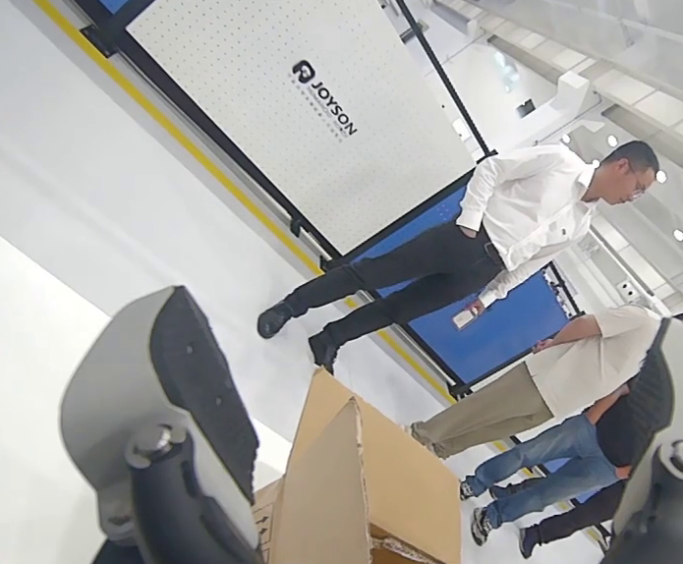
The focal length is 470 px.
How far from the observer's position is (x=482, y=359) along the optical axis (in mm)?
3223

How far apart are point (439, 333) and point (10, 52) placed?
2.50 meters

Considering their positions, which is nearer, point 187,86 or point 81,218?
point 81,218

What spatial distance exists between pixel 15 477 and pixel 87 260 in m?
1.20

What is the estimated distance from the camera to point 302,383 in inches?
78.76

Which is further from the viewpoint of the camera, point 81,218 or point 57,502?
point 81,218

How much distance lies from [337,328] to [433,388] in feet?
4.22

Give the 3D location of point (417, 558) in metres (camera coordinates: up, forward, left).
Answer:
(-0.317, 0.513, -0.084)

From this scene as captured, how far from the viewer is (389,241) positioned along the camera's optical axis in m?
2.84

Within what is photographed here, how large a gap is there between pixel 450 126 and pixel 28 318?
2.32m

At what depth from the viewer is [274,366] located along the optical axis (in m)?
1.92

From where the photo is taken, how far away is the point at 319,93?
2.39 m

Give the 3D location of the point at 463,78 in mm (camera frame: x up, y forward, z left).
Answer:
(2612, 5885, -1541)

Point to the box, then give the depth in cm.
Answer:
(379,470), 50.8 cm

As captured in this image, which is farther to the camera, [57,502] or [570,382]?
[570,382]

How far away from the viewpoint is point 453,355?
10.517ft

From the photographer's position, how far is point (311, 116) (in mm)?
2449

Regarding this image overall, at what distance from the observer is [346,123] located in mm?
2462
